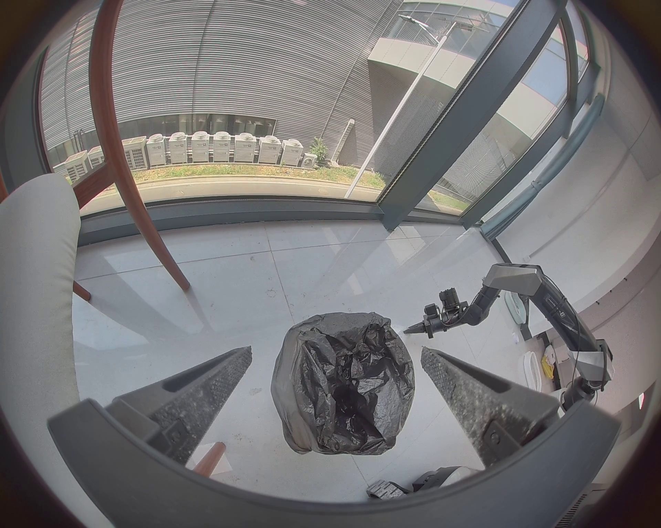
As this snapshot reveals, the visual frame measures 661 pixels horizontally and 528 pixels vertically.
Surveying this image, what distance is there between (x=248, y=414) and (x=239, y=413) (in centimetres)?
2.1

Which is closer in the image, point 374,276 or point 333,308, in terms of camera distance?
point 333,308

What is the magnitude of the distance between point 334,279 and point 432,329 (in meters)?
0.37

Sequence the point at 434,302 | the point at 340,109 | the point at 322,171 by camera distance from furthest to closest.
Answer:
the point at 434,302
the point at 322,171
the point at 340,109

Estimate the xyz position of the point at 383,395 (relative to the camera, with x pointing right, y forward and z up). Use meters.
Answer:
(0.086, 0.244, -0.213)

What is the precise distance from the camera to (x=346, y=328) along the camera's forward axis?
0.28m

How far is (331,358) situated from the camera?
240 millimetres

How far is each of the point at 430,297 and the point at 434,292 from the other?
65mm

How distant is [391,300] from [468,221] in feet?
6.04

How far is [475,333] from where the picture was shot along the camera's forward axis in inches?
32.66

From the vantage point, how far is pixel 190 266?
0.46 metres

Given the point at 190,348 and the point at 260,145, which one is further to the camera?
the point at 260,145

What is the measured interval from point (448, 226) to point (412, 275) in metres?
1.09

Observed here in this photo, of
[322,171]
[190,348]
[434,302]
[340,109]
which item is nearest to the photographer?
[190,348]

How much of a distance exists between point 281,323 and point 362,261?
16.87 inches

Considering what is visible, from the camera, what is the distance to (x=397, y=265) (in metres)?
0.84

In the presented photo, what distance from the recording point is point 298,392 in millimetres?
209

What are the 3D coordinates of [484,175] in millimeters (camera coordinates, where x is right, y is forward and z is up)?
(1384, 1191, 800)

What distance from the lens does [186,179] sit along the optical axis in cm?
45.6

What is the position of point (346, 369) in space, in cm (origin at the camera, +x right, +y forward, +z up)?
(3.0, 29.1, -18.7)

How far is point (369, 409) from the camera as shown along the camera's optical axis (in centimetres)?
23.3

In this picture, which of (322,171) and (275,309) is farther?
(322,171)

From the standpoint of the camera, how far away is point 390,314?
0.66 meters
